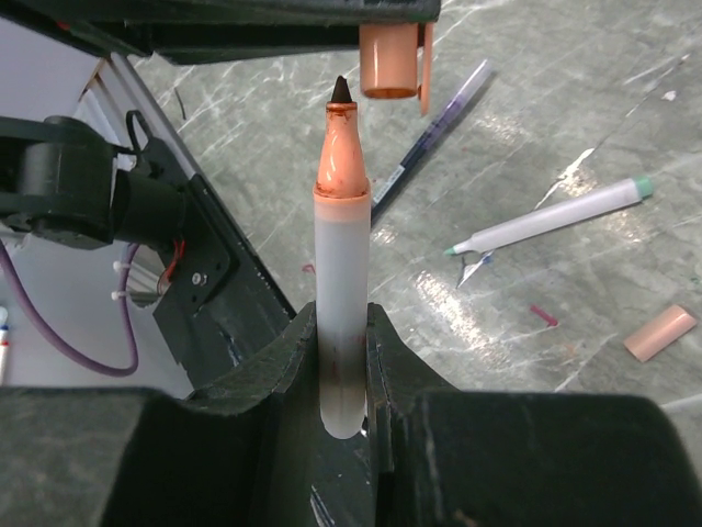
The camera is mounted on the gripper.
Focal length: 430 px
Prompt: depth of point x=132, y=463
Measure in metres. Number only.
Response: 0.032

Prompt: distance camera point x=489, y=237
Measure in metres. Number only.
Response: 0.251

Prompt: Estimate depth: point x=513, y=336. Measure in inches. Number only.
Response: 9.7

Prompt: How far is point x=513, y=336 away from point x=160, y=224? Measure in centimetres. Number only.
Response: 30.7

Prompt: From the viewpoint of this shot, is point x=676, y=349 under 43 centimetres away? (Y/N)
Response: Y

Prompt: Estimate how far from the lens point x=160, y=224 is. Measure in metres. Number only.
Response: 0.381

